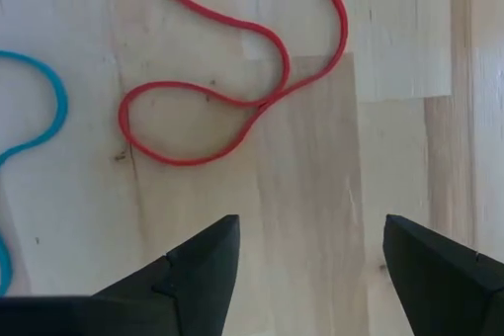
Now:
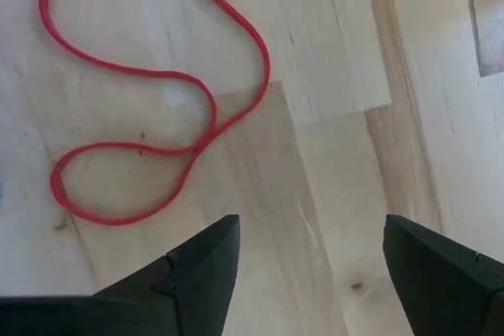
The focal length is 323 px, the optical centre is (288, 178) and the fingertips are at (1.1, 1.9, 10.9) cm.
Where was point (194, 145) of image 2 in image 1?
[259, 101]
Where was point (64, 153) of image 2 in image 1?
[136, 86]
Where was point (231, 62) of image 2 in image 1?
[311, 26]
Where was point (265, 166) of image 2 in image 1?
[323, 135]
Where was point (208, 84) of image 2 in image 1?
[285, 43]
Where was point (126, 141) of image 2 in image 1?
[196, 84]
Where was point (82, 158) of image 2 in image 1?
[151, 94]
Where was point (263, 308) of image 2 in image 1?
[294, 276]
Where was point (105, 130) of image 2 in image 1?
[179, 70]
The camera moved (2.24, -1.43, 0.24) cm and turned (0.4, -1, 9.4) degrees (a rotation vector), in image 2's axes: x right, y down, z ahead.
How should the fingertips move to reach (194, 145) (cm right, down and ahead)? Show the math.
Same point in image 1: (259, 101)
Lens distortion: small
Without the rotation = (259, 101) rotated by (-0.4, 1, -9.4) degrees = (253, 109)
Parallax in x = 253 - 194 = 59 px
Pixels from centre = 253 - 288 = -35 px
Depth = (focal length * move right - pixels from centre * move ahead) / parallax = (323 * 2.24 - (-35) * 0.24) / 59 = (723.52 - (-8.4)) / 59 = 731.92 / 59 = 12.4 cm
Right of the camera = (x - centre x) * depth / focal length = (194 - 288) * 12.4 / 323 = -3.6 cm
Down from the camera = (y - centre y) * depth / focal length = (145 - 178) * 12.4 / 323 = -1.3 cm
From the fingertips = (right, down, depth) - fingertips = (-3.6, -1.3, 12.4) - (1.1, 1.9, 10.9) = (-4.7, -3.2, 1.5) cm
Between the fingers? no
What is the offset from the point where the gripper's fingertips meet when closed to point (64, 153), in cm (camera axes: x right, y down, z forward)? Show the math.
Same point in image 1: (136, 86)
Lens distortion: small
Without the rotation = (136, 86) rotated by (-0.4, 1, -9.4) degrees = (130, 114)
Parallax in x = 130 - 64 = 66 px
Pixels from centre = 130 - 288 = -158 px
Depth = (focal length * move right - pixels from centre * move ahead) / parallax = (323 * 2.24 - (-158) * 0.24) / 66 = (723.52 - (-37.92)) / 66 = 761.44 / 66 = 11.5 cm
Right of the camera = (x - centre x) * depth / focal length = (64 - 288) * 11.5 / 323 = -8.0 cm
Down from the camera = (y - centre y) * depth / focal length = (153 - 178) * 11.5 / 323 = -0.9 cm
From the fingertips = (right, down, depth) - fingertips = (-8.0, -0.9, 11.5) - (1.1, 1.9, 10.9) = (-9.1, -2.8, 0.6) cm
Between the fingers? no
